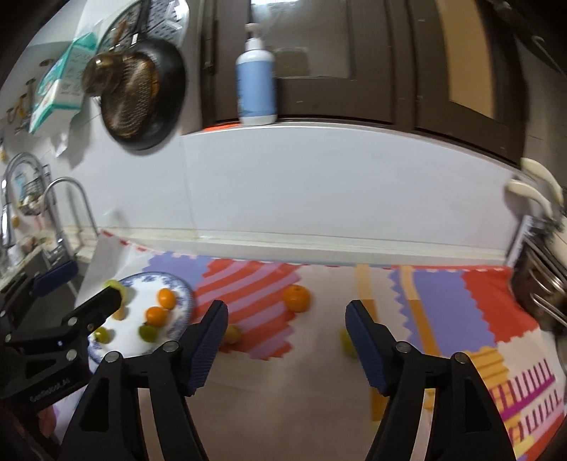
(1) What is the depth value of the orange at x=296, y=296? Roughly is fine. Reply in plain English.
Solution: Roughly 30 cm.
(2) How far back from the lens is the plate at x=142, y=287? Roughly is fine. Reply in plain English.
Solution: It's 34 cm away.
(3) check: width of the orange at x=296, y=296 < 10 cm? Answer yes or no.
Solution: Yes.
